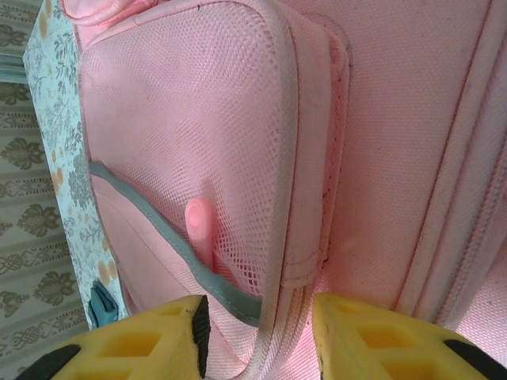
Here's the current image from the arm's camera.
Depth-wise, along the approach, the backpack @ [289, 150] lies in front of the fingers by 0.7 cm.
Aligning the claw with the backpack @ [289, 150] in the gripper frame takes 0.8 cm to the right and 4.7 cm up.
